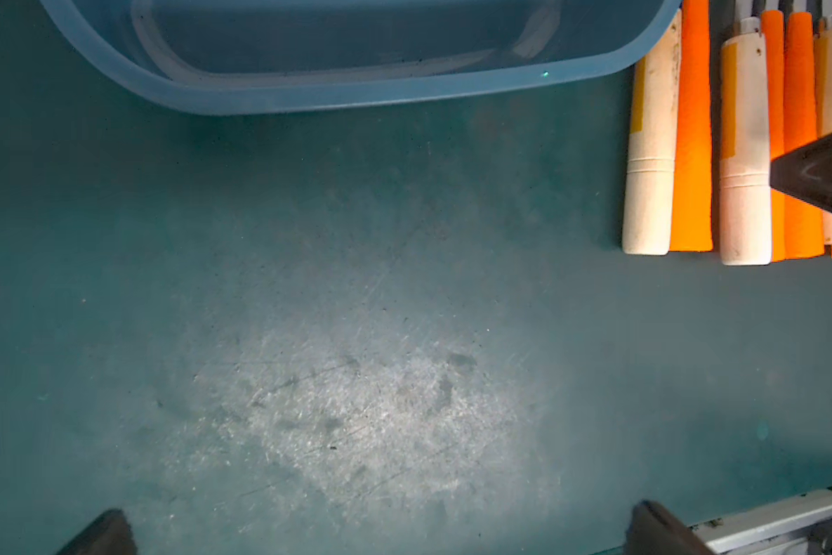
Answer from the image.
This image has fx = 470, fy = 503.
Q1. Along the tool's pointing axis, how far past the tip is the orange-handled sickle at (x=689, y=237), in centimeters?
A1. 19.9 centimeters

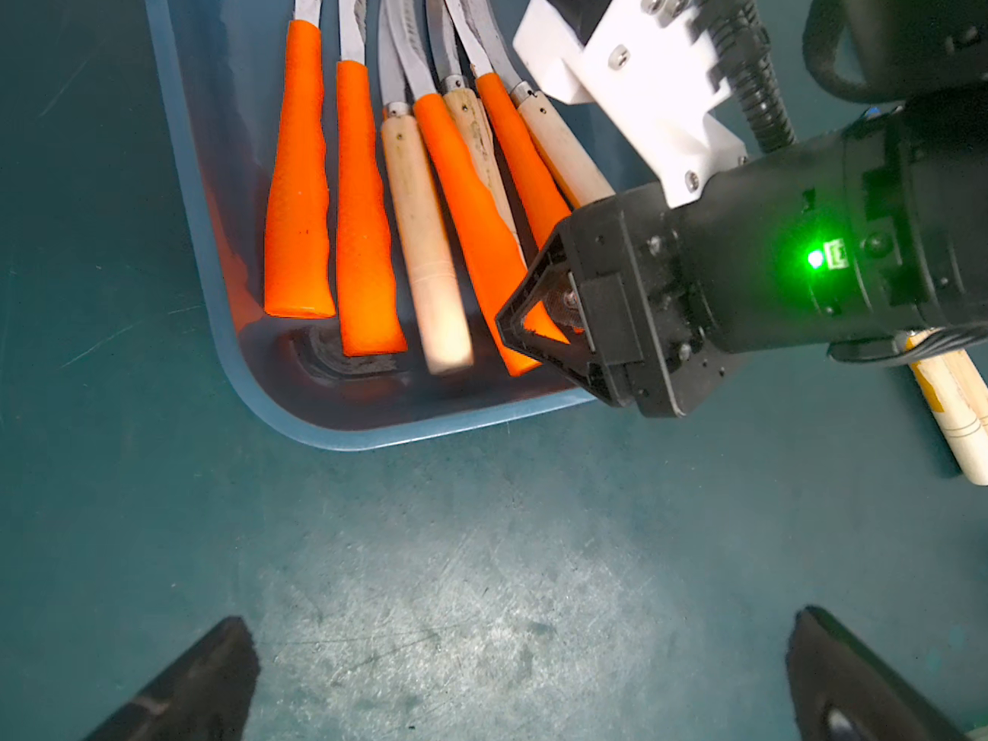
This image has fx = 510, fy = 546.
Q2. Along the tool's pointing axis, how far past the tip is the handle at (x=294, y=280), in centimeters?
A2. 17.8 centimeters

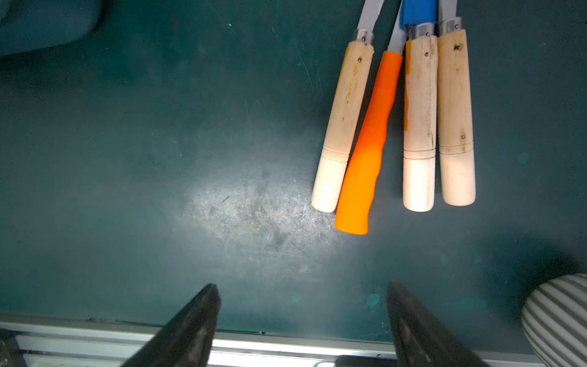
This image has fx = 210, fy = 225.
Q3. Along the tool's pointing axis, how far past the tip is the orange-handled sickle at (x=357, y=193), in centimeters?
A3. 9.3 centimeters

